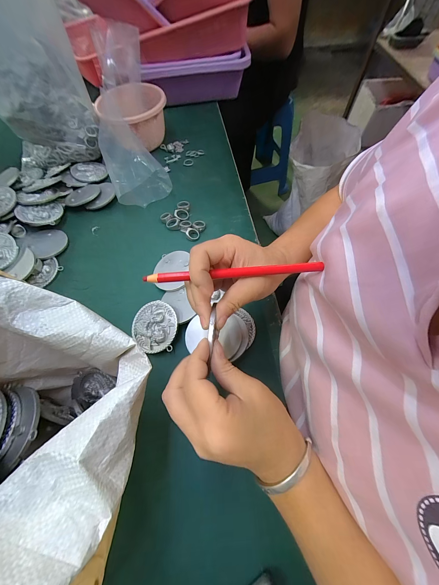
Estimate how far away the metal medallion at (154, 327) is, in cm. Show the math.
Opposite edges: (154, 300), (154, 354)
Real size across the view ≈ 7.8 cm
Size in the image = 354 − 300 = 54 px
Focal length ≈ 220 px
Distance = focal length × real size / size in the image = 220 × 7.8 / 54 = 31.8 cm
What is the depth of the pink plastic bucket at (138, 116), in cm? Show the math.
Opposite edges: (94, 103), (166, 103)
Real size across the view ≈ 16.5 cm
Size in the image = 166 − 94 = 72 px
Distance = focal length × real size / size in the image = 220 × 16.5 / 72 = 50.4 cm
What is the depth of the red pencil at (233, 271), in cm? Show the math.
Opposite edges: (143, 280), (324, 266)
Real size across the view ≈ 16.8 cm
Size in the image = √((324 − 143)² + (280 − 266)²) = 182 px
Distance = focal length × real size / size in the image = 220 × 16.8 / 182 = 20.3 cm
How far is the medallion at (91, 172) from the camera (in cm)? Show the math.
Opposite edges: (70, 174), (107, 172)
Real size across the view ≈ 8.2 cm
Size in the image = √((107 − 70)² + (174 − 172)²) = 37 px
Distance = focal length × real size / size in the image = 220 × 8.2 / 37 = 48.8 cm
